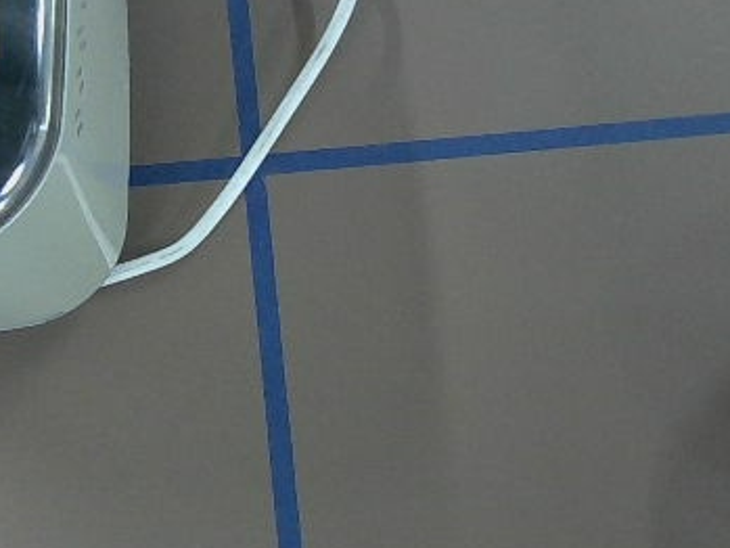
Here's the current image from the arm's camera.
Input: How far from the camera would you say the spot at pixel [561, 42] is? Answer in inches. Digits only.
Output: 18.4
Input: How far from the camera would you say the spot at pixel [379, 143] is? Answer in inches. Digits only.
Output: 17.7
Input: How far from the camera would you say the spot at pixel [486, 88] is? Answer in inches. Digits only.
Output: 18.1
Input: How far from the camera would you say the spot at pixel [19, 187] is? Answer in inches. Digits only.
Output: 9.8
